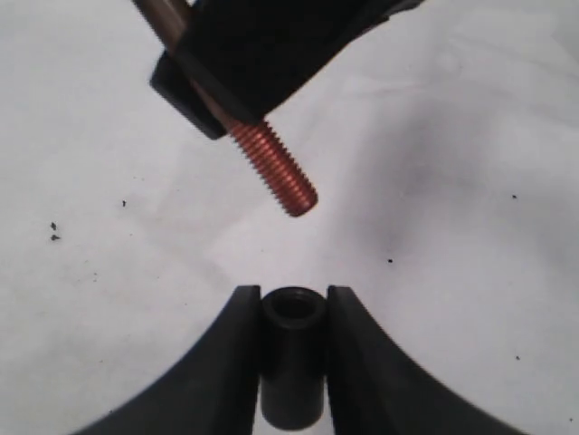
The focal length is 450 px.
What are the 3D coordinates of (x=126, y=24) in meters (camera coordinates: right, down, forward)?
(-0.136, -0.144, 0.373)

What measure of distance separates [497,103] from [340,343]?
0.954ft

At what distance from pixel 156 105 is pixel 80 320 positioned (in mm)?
157

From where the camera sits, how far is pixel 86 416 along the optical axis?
179 mm

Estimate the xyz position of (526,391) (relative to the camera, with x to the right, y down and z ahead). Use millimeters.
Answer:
(101, 83, 193)

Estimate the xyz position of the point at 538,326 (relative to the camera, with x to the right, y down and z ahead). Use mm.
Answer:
(118, 61, 214)

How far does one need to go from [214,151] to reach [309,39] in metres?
0.188

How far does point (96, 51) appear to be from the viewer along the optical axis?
345mm

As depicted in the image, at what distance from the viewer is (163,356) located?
196mm

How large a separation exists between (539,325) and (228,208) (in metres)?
0.167

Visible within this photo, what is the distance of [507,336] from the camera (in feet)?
0.688

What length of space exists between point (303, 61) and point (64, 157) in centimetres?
21.8

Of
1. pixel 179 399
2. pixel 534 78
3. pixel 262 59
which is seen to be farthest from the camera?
pixel 534 78

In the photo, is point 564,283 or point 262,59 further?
point 564,283

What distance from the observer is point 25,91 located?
12.13 inches

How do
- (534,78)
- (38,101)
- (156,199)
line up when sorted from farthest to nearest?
1. (534,78)
2. (38,101)
3. (156,199)

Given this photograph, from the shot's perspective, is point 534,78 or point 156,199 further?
point 534,78

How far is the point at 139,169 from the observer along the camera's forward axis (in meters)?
0.267

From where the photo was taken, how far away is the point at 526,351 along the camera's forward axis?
0.674 ft

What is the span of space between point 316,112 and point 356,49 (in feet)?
0.297

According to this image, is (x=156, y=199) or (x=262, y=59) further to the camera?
(x=156, y=199)

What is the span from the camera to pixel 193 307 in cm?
21.1

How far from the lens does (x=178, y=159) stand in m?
0.274
